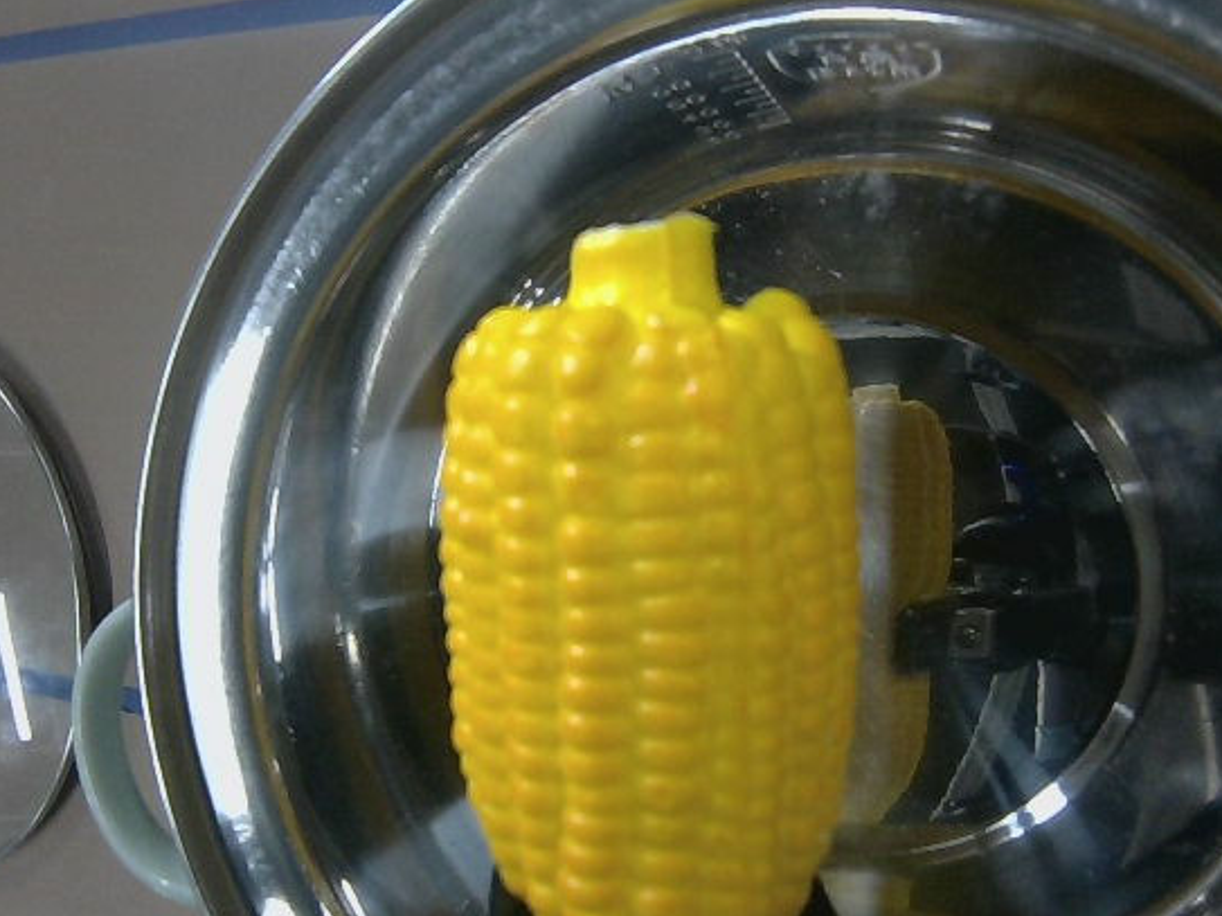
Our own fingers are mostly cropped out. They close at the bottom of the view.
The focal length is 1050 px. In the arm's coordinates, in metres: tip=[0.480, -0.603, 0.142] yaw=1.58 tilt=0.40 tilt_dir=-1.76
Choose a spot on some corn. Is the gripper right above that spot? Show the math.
Corn: at (649, 521)
Going straight down, the gripper lands at: (649, 901)
Offset right in the picture ≈ 0.017 m
Offset up in the picture ≈ 0.059 m
Picture right, in the arm's axes = (cos(yaw), sin(yaw)) = (cos(1.58), sin(1.58)) = (-0.009, 1.000)
Picture up, in the arm's axes = (-sin(yaw), cos(yaw)) = (-1.000, -0.009)
Move = offset right · picture right + offset up · picture up = 0.017 · (-0.009, 1.000) + 0.059 · (-1.000, -0.009) = (-0.059, 0.016) m
New position = tip + move = (0.480, -0.603) + (-0.059, 0.016) = (0.421, -0.587) m
Distance to move = √((-0.059)² + 0.016²) = 0.061 m
Lined up (within 0.02 m)? 0.061 ≥ 0.02, so no
